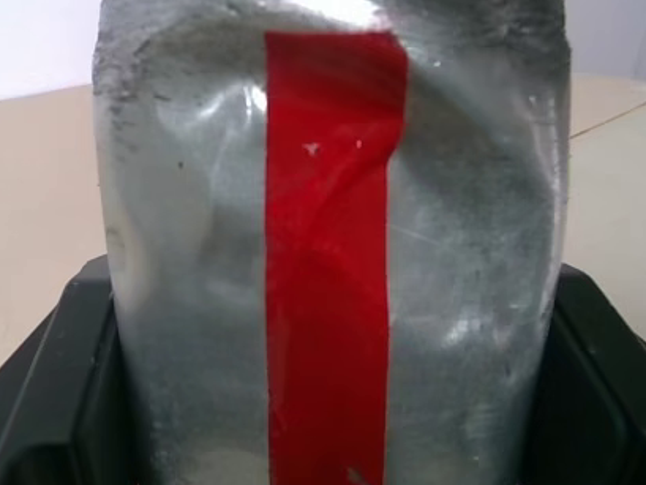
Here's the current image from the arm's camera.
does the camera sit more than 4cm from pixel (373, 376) Yes
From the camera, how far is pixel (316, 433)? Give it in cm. Roughly 6.3cm.
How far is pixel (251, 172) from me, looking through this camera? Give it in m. The depth is 0.056m.
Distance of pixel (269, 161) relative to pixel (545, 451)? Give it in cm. Best guess: 4.7cm.
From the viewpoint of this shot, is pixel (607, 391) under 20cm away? Yes
